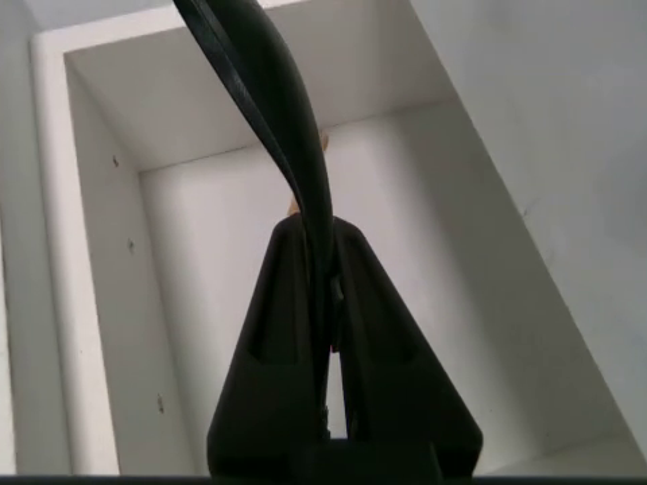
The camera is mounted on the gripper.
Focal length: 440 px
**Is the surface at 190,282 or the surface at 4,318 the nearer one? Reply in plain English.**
The surface at 4,318.

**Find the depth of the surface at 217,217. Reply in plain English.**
34.3 cm from the camera.

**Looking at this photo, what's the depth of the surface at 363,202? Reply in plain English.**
It's about 34.7 cm away.

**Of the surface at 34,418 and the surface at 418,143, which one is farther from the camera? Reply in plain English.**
The surface at 418,143, it's more distant.

